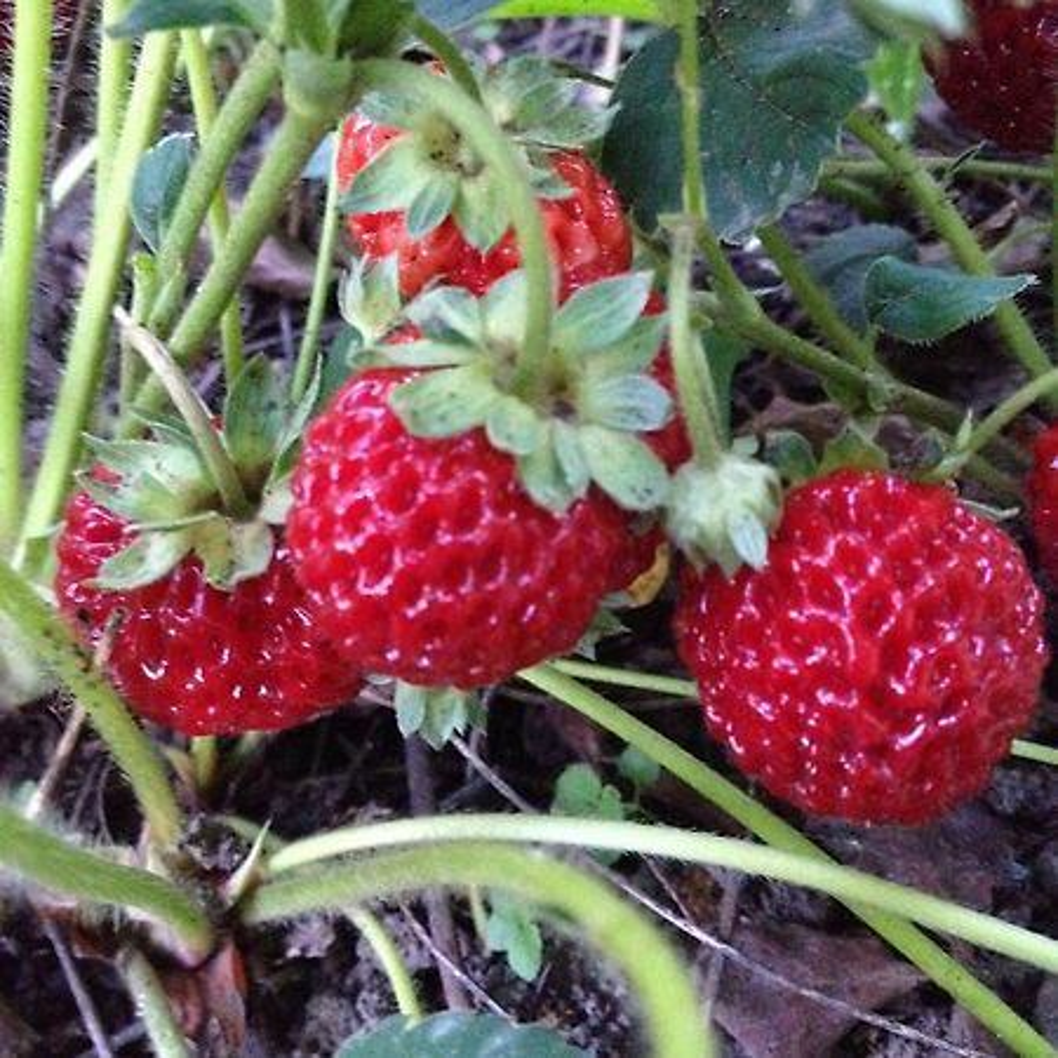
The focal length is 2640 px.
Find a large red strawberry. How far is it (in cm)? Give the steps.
Position in the image: (201, 572)
Edges: (191, 398), (229, 732)
Size in pixels = sqrt((229 - 191)**2 + (732 - 398)**2) = 336 px
Physical size ~ 2.8 cm
Distance from the camera = focal length * physical size / size in pixels = 2640 * 2.8 / 336 = 22.0 cm
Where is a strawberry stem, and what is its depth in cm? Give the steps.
Position in the image: (102, 292)
Edges: (41, 537), (163, 34)
Size in pixels = sqrt((163 - 41)**2 + (537 - 34)**2) = 518 px
Physical size ~ 4.9 cm
Distance from the camera = focal length * physical size / size in pixels = 2640 * 4.9 / 518 = 25.0 cm
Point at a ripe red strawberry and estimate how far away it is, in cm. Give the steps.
Position in the image: (871, 650)
Edges: (706, 711), (1035, 593)
Size in pixels = sqrt((1035 - 706)**2 + (711 - 593)**2) = 350 px
Physical size ~ 2.7 cm
Distance from the camera = focal length * physical size / size in pixels = 2640 * 2.7 / 350 = 20.4 cm
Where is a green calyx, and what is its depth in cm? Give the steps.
Position in the image: (563, 403)
Edges: (391, 346), (657, 429)
Size in pixels = sqrt((657 - 391)**2 + (429 - 346)**2) = 279 px
Physical size ~ 2.0 cm
Distance from the camera = focal length * physical size / size in pixels = 2640 * 2.0 / 279 = 18.9 cm
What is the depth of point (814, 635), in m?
0.206
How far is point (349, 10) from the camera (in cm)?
19.5
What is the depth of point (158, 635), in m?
0.221
